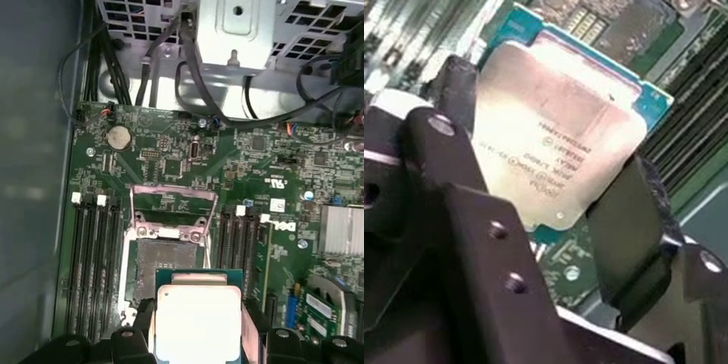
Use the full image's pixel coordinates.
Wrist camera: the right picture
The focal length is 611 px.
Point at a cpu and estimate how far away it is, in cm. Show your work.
Position in the image: (561, 145)
Endpoints: (476, 85), (618, 172)
Size in the image = sqrt((618 - 476)^2 + (172 - 85)^2) = 167 px
True size ≈ 4.3 cm
Depth = focal length * true size / size in the image = 611 * 4.3 / 167 = 15.7 cm
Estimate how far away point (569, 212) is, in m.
0.164
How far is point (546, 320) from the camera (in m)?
0.077
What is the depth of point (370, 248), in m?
0.113
